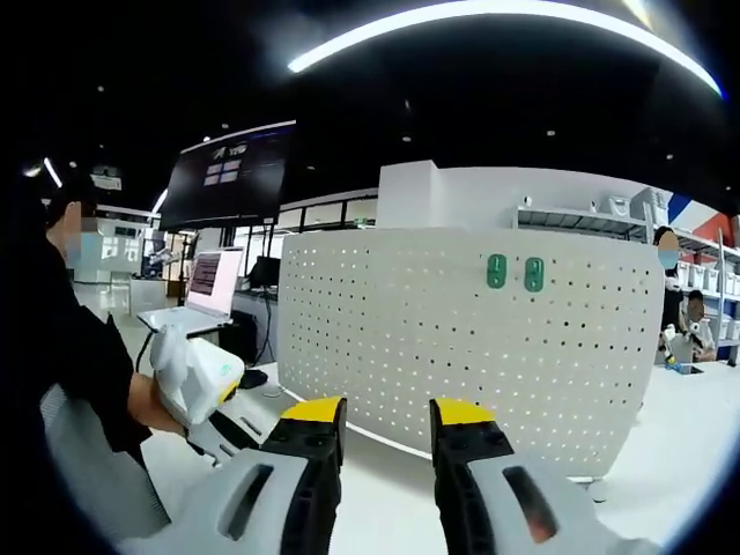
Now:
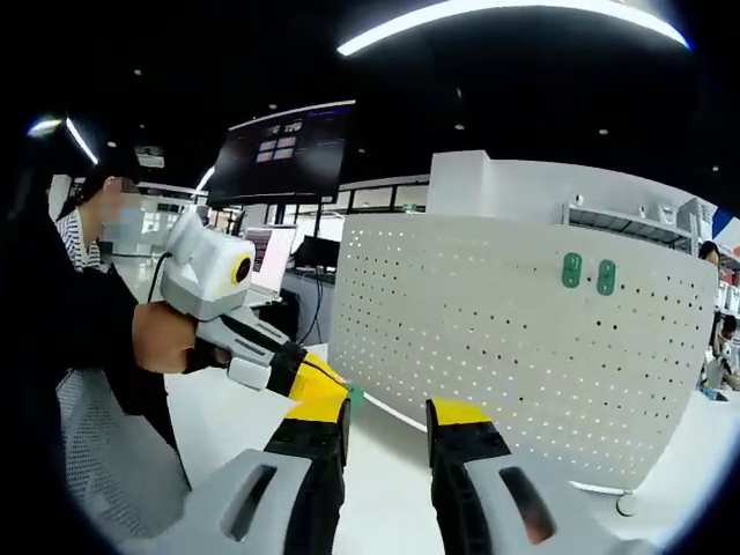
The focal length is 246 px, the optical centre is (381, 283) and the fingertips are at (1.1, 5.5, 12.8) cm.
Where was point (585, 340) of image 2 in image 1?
[536, 339]
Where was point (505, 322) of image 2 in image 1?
[452, 329]
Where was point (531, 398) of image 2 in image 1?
[487, 402]
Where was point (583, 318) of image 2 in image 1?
[532, 318]
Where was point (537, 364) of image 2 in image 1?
[488, 368]
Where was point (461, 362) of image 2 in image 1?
[413, 372]
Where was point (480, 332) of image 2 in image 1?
[427, 341]
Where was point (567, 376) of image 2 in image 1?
[521, 376]
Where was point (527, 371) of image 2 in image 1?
[479, 376]
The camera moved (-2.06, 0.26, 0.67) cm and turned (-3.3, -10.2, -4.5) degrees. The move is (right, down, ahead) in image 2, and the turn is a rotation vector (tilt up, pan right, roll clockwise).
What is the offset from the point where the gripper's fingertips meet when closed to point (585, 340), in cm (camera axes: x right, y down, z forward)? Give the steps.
Same point in image 1: (536, 339)
Lens distortion: too large to triangulate
Estimated depth ≈ 22.5 cm
Right of the camera ≈ 25.8 cm
Down from the camera ≈ 7.3 cm
Offset = (right, down, depth) - fingertips = (25.8, 7.3, 22.5) - (1.1, 5.5, 12.8) = (24.7, 1.8, 9.7) cm
If I closed now, would that point be between the fingertips? no
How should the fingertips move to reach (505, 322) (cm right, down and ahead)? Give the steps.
Same point in image 1: (452, 329)
Lens distortion: small
Without the rotation = (452, 329) rotated by (3.3, 10.2, 4.5) degrees = (498, 325)
Shift in x = 498 - 505 = -7 px, too small to triangulate
Estimated depth ≈ 30.1 cm
Right of the camera ≈ 16.8 cm
Down from the camera ≈ 5.3 cm
Offset = (right, down, depth) - fingertips = (16.8, 5.3, 30.1) - (1.1, 5.5, 12.8) = (15.7, -0.2, 17.3) cm
If I closed now, would that point be between the fingertips? no
